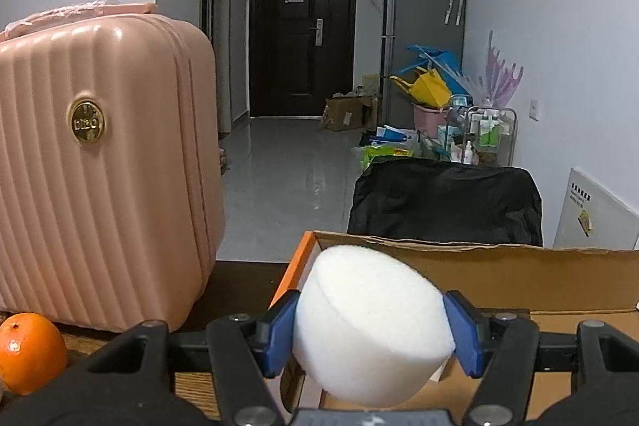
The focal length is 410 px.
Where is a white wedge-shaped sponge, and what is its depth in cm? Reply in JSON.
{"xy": [372, 335], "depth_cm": 11.4}
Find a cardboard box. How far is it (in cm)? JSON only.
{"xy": [636, 291], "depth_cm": 31.6}
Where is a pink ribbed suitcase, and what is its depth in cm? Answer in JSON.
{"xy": [84, 211], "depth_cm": 21.1}
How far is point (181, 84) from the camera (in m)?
0.24
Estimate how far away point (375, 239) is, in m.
0.31
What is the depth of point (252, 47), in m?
4.16
